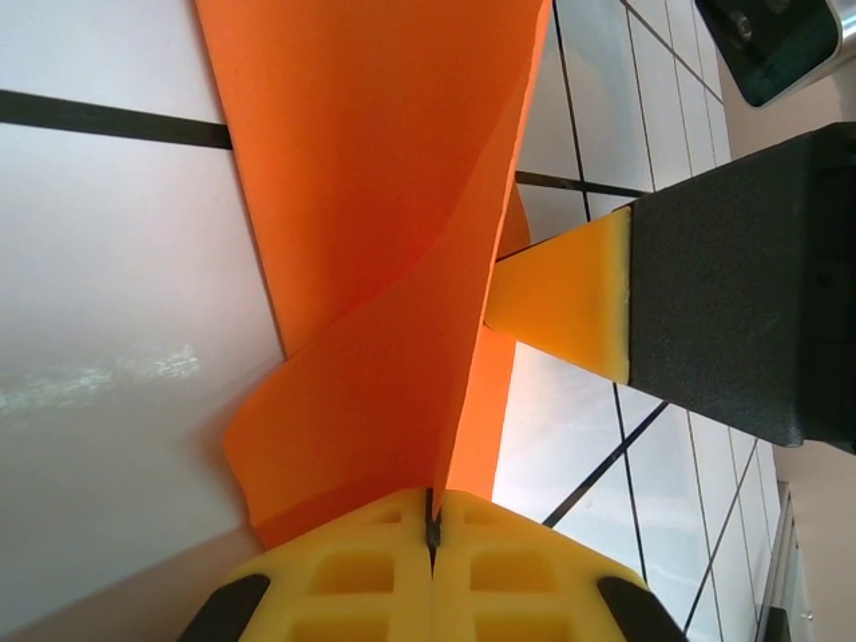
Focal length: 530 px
Test item: indicate whether the plane near column 375, row 201 is located left or right of the gripper.
[a] right
[b] left
[b]

Along the gripper's pointing direction, would the plane near column 375, row 201 lie beyond a 1cm advance?
[a] Yes
[b] No
[a]

